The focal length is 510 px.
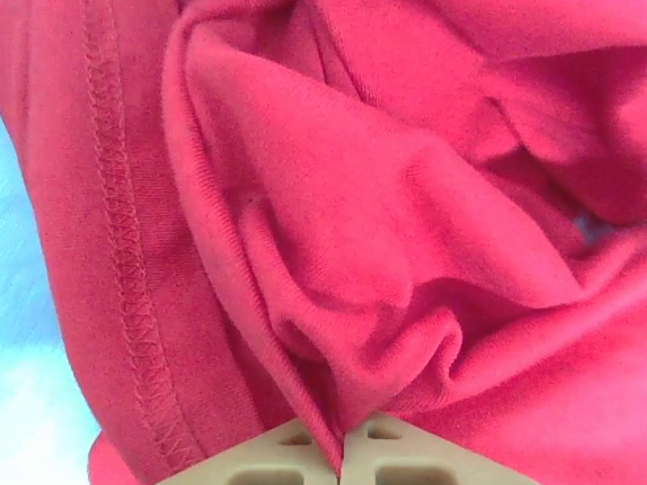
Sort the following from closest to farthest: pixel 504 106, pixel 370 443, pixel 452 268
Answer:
pixel 370 443, pixel 452 268, pixel 504 106

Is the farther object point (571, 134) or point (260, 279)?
point (571, 134)

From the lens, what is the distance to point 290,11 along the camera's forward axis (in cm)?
12.1

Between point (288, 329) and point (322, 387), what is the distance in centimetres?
1.2

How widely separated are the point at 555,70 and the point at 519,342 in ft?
0.21

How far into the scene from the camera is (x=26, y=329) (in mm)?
138

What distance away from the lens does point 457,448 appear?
0.243 ft

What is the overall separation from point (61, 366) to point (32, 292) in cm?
2.2

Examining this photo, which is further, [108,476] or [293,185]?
[108,476]

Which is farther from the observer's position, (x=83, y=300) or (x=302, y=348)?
(x=83, y=300)

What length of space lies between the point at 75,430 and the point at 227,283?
92 millimetres

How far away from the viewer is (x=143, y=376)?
10.5 cm

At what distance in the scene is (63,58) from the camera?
0.11m

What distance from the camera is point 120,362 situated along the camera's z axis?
0.10 m

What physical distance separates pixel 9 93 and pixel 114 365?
0.07 m

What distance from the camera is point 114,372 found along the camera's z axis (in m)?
0.10

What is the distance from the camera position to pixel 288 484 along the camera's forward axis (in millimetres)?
72

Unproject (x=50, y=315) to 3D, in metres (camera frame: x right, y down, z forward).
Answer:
(-0.074, 0.020, 0.139)

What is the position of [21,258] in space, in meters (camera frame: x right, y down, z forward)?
(-0.081, 0.004, 0.137)

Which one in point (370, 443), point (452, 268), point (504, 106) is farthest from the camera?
point (504, 106)

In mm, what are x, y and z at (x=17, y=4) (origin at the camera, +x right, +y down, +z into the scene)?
(-70, -54, 117)

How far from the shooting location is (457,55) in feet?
0.39

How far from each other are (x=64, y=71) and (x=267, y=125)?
0.05 meters
